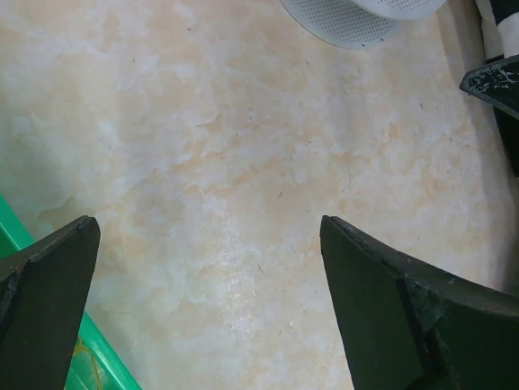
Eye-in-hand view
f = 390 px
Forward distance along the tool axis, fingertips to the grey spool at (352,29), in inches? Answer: The grey spool at (352,29) is 13 in ahead.
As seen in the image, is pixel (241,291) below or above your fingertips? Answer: Pixel (241,291) appears below the fingertips in the image.
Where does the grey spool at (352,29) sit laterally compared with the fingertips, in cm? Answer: That's 16 cm right.
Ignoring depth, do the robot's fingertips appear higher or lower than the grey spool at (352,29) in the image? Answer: In the image, the robot's fingertips appear lower than the grey spool at (352,29).
